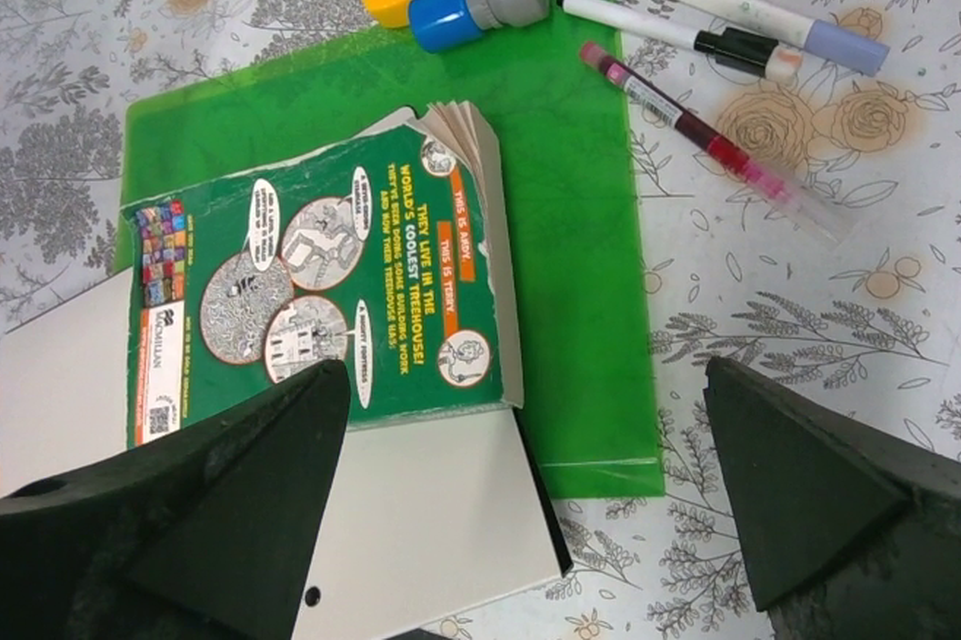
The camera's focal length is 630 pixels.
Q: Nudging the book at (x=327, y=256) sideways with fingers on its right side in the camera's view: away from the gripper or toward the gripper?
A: away from the gripper
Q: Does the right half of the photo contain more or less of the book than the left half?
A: less
